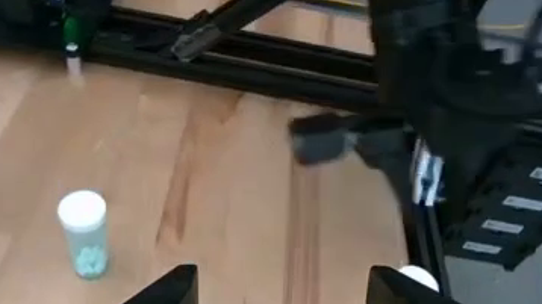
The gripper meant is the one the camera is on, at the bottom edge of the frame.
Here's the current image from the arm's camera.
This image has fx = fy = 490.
Robot self-check: advance 300 millimeters in gripper direction; still short of the white cap located at x=82, y=207?
[A] Yes
[B] No
[B] No
Robot self-check: advance 700 millimeters in gripper direction; still short of the black frame rail located at x=249, y=56?
[A] No
[B] Yes
[A] No
Looking at the image, does the white cap located at x=82, y=207 sit to the right of the end effector?
[A] No
[B] Yes
[A] No
How far do you have to raise or lower the gripper, in its own frame, to point straight at the black frame rail located at x=249, y=56?
[A] up by 32 millimeters
[B] down by 32 millimeters
[A] up by 32 millimeters
